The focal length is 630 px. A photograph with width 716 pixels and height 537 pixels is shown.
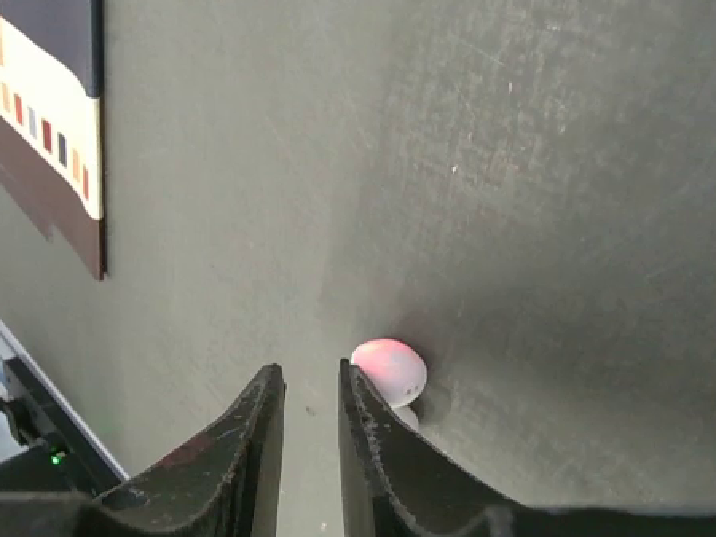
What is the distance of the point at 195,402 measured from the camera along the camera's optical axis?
24.5cm

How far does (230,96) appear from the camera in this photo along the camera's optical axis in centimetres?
17.3

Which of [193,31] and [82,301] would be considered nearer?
[193,31]

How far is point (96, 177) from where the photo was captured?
0.779ft

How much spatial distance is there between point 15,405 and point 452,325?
14.29 inches

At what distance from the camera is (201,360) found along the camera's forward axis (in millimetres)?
230

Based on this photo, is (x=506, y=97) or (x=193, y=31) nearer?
(x=506, y=97)

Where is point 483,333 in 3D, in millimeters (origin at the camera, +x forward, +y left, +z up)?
(136, -27, -14)

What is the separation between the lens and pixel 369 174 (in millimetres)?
146

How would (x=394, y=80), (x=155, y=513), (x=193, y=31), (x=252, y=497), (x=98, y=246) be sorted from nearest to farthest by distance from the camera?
1. (x=155, y=513)
2. (x=252, y=497)
3. (x=394, y=80)
4. (x=193, y=31)
5. (x=98, y=246)

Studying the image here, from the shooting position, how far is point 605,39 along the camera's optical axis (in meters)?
0.103

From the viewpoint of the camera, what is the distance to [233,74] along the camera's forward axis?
169 mm

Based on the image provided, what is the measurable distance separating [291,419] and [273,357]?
22 millimetres

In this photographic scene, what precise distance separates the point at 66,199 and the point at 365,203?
0.581 feet

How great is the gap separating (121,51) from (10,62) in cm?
10.1

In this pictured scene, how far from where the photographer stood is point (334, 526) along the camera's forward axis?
0.201 metres

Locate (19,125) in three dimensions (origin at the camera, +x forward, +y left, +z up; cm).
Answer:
(28.2, 15.6, 6.6)

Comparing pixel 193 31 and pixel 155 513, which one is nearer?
pixel 155 513

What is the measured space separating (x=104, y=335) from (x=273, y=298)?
0.143 metres

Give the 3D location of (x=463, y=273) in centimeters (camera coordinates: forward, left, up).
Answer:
(13.5, -2.2, -0.1)

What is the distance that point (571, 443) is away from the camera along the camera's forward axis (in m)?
0.129

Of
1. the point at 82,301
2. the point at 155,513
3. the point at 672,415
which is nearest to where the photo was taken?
the point at 155,513

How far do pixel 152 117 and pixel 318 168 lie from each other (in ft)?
0.256
